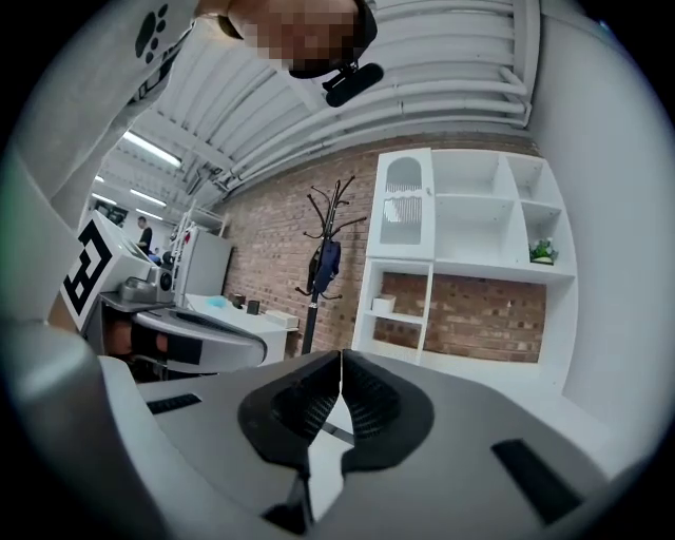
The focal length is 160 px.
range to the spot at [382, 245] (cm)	71.1
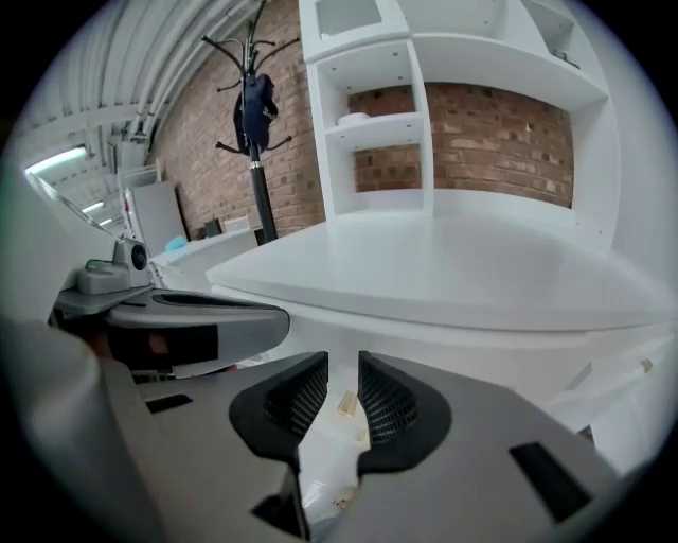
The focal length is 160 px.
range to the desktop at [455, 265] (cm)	13.2
